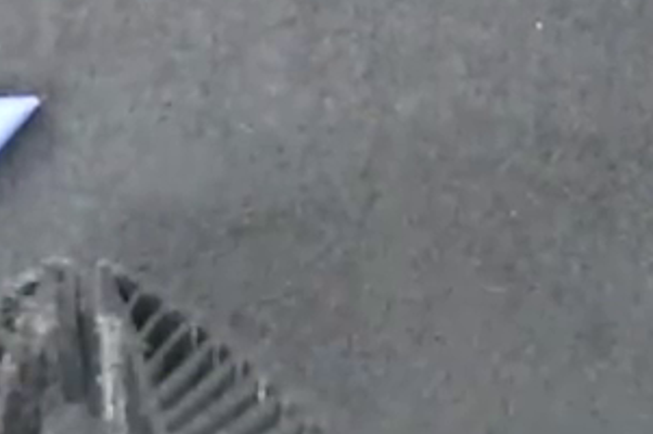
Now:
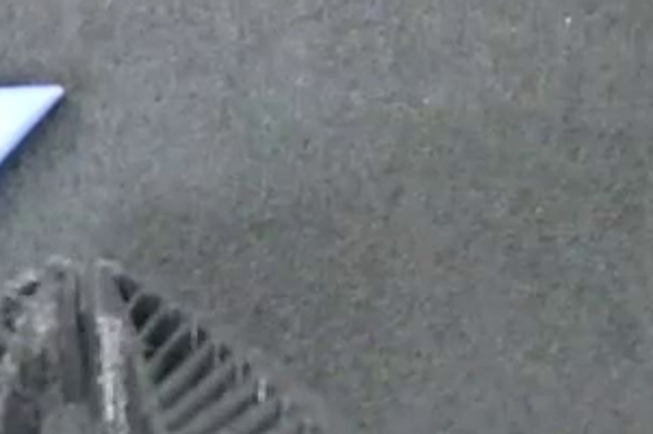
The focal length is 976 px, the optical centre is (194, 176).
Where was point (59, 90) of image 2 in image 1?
[36, 100]
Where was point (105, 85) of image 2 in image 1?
[81, 96]
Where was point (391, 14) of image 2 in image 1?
[364, 21]
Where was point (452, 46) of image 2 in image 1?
[424, 52]
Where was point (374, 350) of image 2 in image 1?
[351, 354]
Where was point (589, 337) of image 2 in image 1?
[564, 338]
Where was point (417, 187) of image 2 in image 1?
[392, 192]
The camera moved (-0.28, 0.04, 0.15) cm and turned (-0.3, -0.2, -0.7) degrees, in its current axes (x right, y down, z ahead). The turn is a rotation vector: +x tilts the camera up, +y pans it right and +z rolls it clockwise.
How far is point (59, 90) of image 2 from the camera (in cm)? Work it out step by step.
Match in image 1: (36, 100)
Lens distortion: small
With the camera's turn undone = (36, 100) rotated by (0.3, 0.2, 0.7) degrees = (40, 93)
Disparity in x = 40 - 59 = -19 px
Pixels from centre = 40 - 194 = -154 px
Depth = (focal length × move right - pixels from centre × move ahead) / disparity = (976 × (-0.28) - (-154) × 0.15) / (-19) = (-273.28 - (-23.1)) / (-19) = -250.18 / (-19) = 13.2 cm
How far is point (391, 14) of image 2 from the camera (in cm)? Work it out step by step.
Match in image 1: (364, 21)
Lens distortion: small
With the camera's turn undone = (364, 21) rotated by (0.3, 0.2, 0.7) degrees = (370, 18)
Disparity in x = 370 - 391 = -21 px
Pixels from centre = 370 - 194 = 176 px
Depth = (focal length × move right - pixels from centre × move ahead) / disparity = (976 × (-0.28) - 176 × 0.15) / (-21) = (-273.28 - 26.4) / (-21) = -299.68 / (-21) = 14.3 cm
